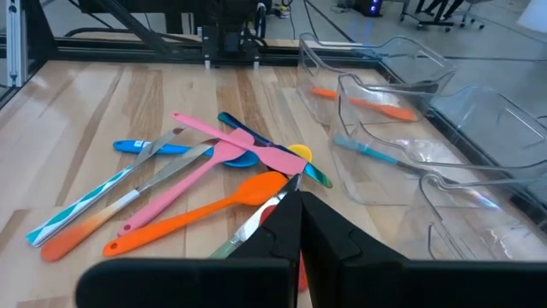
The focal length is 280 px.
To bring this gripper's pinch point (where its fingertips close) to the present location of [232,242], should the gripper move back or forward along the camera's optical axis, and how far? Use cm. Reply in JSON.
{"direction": "forward", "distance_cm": 17.8}

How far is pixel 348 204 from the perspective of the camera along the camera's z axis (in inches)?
14.02

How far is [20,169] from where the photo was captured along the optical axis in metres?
0.333

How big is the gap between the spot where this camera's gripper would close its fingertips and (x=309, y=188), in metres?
0.264

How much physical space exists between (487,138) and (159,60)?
628 millimetres

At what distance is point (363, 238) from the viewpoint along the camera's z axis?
0.068m

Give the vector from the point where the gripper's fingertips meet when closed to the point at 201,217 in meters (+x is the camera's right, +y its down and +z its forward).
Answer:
(-0.092, 0.052, 0.205)

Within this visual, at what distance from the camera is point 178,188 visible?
33.2cm

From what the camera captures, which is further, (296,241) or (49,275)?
(49,275)

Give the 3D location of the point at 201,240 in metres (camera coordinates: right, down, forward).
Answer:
(-0.077, 0.090, 0.293)

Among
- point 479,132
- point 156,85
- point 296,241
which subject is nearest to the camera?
point 296,241

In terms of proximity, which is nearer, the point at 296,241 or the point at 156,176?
the point at 296,241

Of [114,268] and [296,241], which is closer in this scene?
[114,268]

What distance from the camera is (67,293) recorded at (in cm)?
24.0

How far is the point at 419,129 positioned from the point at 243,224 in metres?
0.390

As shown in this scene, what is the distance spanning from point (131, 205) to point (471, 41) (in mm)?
5088

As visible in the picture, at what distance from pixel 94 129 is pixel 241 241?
0.285m

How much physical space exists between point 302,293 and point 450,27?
548.0 cm

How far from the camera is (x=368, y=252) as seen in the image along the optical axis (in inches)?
2.41

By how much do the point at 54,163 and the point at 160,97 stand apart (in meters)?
0.196

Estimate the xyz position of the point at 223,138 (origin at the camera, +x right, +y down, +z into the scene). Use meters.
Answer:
(-0.070, -0.023, 0.388)

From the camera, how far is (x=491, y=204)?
387mm

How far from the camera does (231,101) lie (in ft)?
1.674

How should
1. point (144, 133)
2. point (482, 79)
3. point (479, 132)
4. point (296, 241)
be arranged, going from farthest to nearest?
point (482, 79)
point (479, 132)
point (144, 133)
point (296, 241)

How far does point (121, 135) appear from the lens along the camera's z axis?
402 millimetres

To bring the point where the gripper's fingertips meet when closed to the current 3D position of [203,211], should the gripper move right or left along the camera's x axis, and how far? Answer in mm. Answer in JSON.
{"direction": "left", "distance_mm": 88}

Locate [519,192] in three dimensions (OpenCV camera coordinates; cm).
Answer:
(35.2, 5.3, 39.7)
